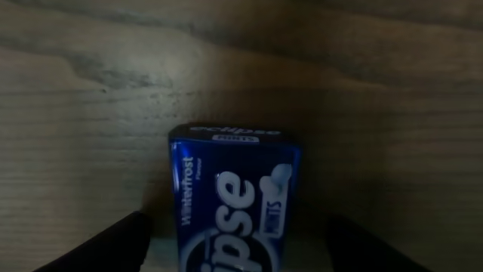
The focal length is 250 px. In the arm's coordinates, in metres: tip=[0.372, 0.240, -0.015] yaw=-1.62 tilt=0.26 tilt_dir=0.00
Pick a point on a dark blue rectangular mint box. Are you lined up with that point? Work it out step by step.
Dark blue rectangular mint box: pixel (235, 199)
Where the gripper would land: (240, 214)
Gap right in the picture: about -0.002 m
Gap up in the picture: about 0.021 m
Picture right, in the arm's axes = (cos(yaw), sin(yaw)) = (cos(-1.62), sin(-1.62)) = (-0.049, -0.999)
Picture up, in the arm's axes = (-sin(yaw), cos(yaw)) = (0.999, -0.049)
Move = gap right * picture right + gap up * picture up = -0.002 * (-0.049, -0.999) + 0.021 * (0.999, -0.049) = (0.021, 0.001) m
Goal = tip + move = (0.372, 0.240) + (0.021, 0.001) = (0.393, 0.241) m
Distance to move = sqrt(0.021^2 + 0.001^2) = 0.021 m
Lined up (within 0.02 m)? 0.021 >= 0.02, so no
